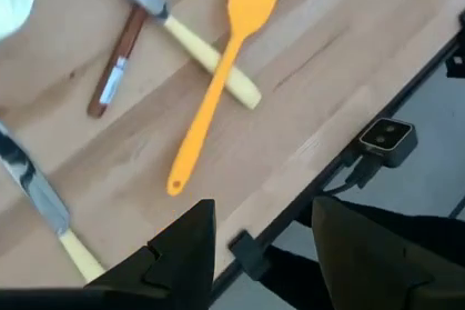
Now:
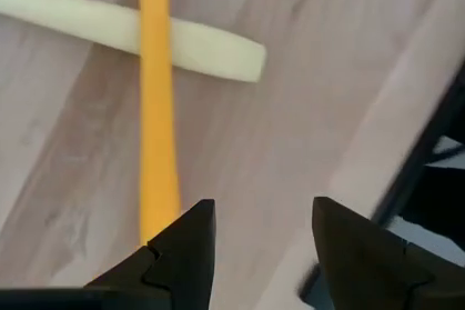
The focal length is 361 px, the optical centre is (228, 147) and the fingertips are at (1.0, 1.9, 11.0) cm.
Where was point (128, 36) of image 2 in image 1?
[213, 64]
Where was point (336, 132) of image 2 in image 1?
[276, 156]
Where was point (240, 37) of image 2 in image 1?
[254, 85]
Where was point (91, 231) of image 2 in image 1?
[145, 149]
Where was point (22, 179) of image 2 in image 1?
[130, 106]
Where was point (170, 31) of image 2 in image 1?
[229, 71]
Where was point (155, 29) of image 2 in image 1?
[225, 68]
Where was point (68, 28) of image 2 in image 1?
[191, 47]
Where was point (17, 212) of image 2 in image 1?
[118, 122]
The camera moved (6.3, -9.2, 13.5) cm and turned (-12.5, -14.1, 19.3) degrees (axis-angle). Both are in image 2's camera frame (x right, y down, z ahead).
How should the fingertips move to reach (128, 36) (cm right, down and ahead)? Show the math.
In image 1: (213, 64)
Lens distortion: small
Corrected for the turn = (213, 64) rotated by (12.5, 14.1, -19.3) degrees = (260, -30)
Parallax in x = 260 - 128 = 132 px
Pixels from centre = 260 - 228 = 32 px
Depth = (focal length * move right - pixels from centre * move ahead) / parallax = (361 * 6.3 - 32 * 13.5) / 132 = (2274.3 - 432) / 132 = 1842.3 / 132 = 14.0 cm
Right of the camera = (x - centre x) * depth / focal length = (128 - 228) * 14.0 / 361 = -3.9 cm
Down from the camera = (y - centre y) * depth / focal length = (36 - 147) * 14.0 / 361 = -4.3 cm
Offset = (right, down, depth) - fingertips = (-3.9, -4.3, 14.0) - (1.0, 1.9, 11.0) = (-4.9, -6.2, 3.0) cm
Would closing now pinch that exact spot? no
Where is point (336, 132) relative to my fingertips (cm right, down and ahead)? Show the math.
In image 1: (276, 156)
Lens distortion: small
Corrected for the turn = (276, 156) rotated by (12.5, 14.1, -19.3) degrees = (359, 41)
Parallax in y = 41 - 132 = -91 px
Pixels from centre = 41 - 147 = -106 px
Depth = (focal length * move down - pixels from centre * move ahead) / parallax = (361 * (-9.2) - (-106) * 13.5) / (-91) = (-3321.2 - (-1431)) / (-91) = -1890.2 / (-91) = 20.8 cm
Right of the camera = (x - centre x) * depth / focal length = (336 - 228) * 20.8 / 361 = 6.2 cm
Down from the camera = (y - centre y) * depth / focal length = (132 - 147) * 20.8 / 361 = -0.9 cm
Offset = (right, down, depth) - fingertips = (6.2, -0.9, 20.8) - (1.0, 1.9, 11.0) = (5.2, -2.8, 9.8) cm
Would closing now pinch that exact spot? no
